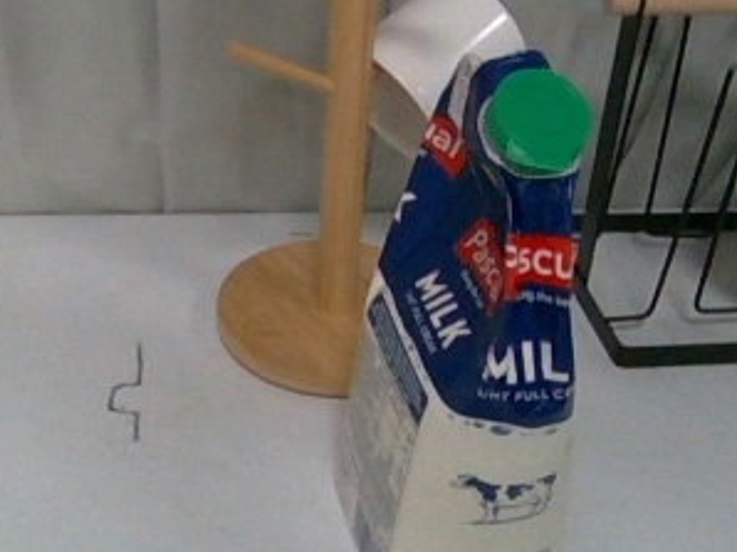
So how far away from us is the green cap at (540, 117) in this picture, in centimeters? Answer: ~28.0 cm
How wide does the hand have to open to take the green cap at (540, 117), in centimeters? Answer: ~2.8 cm
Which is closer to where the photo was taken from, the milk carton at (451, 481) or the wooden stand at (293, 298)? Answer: the milk carton
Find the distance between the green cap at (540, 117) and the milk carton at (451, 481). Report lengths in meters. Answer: ~0.124 m
